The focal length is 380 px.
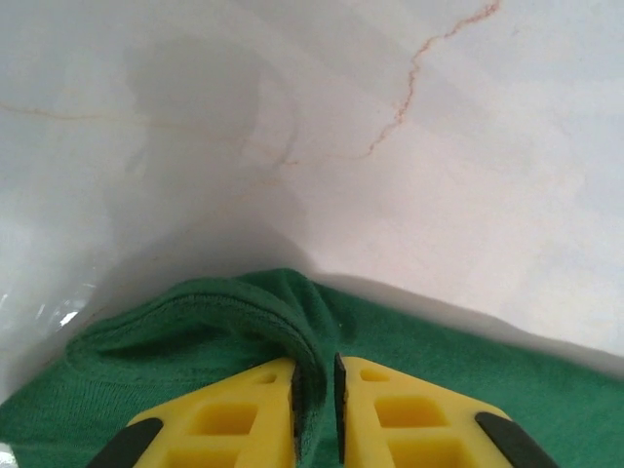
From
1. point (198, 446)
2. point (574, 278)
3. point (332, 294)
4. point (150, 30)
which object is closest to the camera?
point (198, 446)

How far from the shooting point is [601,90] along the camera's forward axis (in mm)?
124

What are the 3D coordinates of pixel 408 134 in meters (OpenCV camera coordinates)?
(0.028, -0.029, 0.112)

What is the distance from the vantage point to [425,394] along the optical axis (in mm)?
71

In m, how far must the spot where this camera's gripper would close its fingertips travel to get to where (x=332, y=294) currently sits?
0.031

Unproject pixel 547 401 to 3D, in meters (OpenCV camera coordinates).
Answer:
(0.095, 0.068, 0.154)

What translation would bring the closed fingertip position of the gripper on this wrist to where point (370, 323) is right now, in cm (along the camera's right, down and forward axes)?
(1.6, -0.7, 2.7)

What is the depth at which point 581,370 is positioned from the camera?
0.160 m

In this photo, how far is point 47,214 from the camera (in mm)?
95

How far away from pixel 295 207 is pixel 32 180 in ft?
0.216

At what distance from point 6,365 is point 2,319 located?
0.047ft

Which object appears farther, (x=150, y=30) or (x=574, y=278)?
(x=574, y=278)

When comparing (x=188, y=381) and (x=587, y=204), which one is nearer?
(x=188, y=381)

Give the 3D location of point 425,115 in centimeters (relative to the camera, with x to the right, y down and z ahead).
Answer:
(3.3, -3.4, 11.2)

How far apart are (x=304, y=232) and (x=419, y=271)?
1.71 inches

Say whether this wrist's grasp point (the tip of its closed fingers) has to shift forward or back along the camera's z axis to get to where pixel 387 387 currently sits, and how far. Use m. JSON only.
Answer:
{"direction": "back", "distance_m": 0.020}

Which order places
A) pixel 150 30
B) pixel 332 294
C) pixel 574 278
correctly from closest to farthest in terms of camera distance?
1. pixel 150 30
2. pixel 332 294
3. pixel 574 278

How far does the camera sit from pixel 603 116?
0.420 feet

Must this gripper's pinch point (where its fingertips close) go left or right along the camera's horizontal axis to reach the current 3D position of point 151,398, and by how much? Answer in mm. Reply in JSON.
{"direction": "left", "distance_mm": 47}

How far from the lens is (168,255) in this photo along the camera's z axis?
0.347ft

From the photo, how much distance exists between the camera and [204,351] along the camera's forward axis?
0.104 m

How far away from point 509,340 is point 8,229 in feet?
0.559

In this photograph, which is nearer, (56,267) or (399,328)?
(56,267)

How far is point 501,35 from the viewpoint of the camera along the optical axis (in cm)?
11.0

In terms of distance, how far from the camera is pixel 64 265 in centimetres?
10.0

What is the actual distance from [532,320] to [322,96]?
0.400 feet

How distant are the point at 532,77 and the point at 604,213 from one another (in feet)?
0.210
